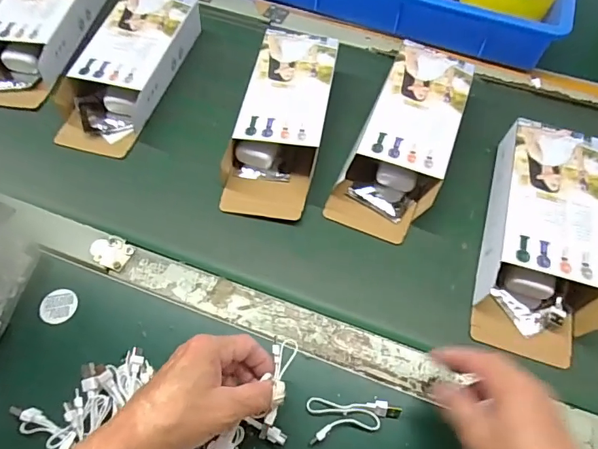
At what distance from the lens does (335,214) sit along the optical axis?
0.506 meters

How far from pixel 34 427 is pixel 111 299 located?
12.2 cm

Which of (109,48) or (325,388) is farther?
(109,48)

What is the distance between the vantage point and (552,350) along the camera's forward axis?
0.426 m

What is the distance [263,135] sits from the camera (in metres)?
0.495

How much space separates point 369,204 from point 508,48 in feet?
1.006

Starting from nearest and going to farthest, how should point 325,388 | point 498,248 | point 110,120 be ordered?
point 325,388
point 498,248
point 110,120

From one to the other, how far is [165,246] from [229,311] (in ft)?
0.342

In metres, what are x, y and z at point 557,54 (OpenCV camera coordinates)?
(0.426, -0.280, 0.739)

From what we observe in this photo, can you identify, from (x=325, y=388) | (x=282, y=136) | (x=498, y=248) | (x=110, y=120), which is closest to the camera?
(x=325, y=388)

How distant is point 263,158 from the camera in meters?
0.513

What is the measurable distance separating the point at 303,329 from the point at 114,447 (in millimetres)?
206

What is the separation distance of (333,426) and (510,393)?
0.493 feet

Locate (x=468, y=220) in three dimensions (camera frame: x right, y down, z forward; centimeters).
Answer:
(19.2, -0.5, 50.8)

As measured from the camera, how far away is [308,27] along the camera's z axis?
0.663 meters

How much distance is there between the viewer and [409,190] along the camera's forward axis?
520 mm

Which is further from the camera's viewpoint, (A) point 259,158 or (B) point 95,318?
(A) point 259,158

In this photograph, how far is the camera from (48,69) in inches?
22.59

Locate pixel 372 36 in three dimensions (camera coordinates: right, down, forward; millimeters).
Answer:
(109, -279, 663)

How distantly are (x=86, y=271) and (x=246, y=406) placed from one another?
23.4cm

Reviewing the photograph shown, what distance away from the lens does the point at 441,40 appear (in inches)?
24.50

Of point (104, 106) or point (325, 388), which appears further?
point (104, 106)

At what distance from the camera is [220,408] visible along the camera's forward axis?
0.298 m
